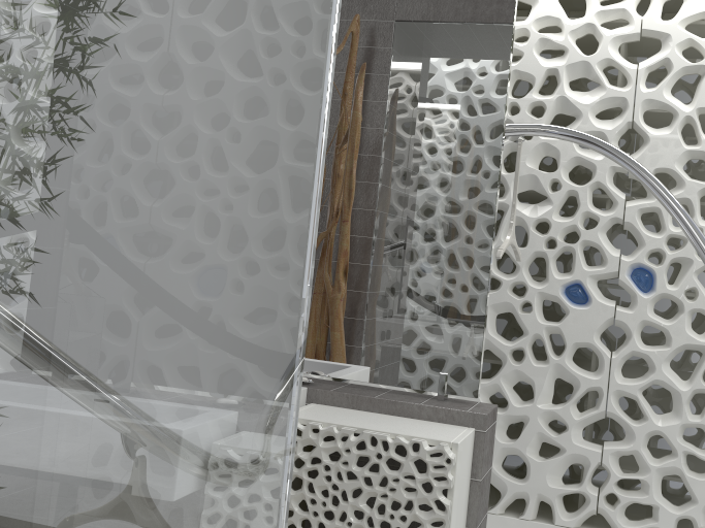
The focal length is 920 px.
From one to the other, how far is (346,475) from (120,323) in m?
1.76

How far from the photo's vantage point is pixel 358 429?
2382mm

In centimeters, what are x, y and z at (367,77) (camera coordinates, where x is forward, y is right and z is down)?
(277, 5, -57)

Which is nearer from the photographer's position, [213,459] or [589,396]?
[213,459]

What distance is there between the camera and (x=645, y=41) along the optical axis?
5.27 m

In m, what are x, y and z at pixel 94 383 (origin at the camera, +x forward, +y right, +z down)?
(0.67, -0.19, 0.09)

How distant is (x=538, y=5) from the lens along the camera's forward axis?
4844 mm

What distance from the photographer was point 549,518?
491 centimetres

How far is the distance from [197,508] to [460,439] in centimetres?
156

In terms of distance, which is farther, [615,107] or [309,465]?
[615,107]

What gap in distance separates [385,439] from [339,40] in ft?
4.04

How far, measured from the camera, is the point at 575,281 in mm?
4773

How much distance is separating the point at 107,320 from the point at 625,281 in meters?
4.31

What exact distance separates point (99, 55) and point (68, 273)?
0.50ft

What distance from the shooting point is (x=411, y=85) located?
2.72 meters

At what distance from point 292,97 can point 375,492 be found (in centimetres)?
157

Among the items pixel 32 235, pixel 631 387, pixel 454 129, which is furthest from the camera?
pixel 631 387

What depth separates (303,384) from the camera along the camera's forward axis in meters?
2.73

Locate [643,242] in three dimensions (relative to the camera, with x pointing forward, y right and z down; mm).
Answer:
(4672, 1493, -109)

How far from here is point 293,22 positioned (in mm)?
946

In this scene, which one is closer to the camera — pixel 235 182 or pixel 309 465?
pixel 235 182

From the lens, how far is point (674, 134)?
15.2ft

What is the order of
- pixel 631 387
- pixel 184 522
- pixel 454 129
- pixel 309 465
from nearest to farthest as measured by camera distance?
pixel 184 522 → pixel 309 465 → pixel 454 129 → pixel 631 387
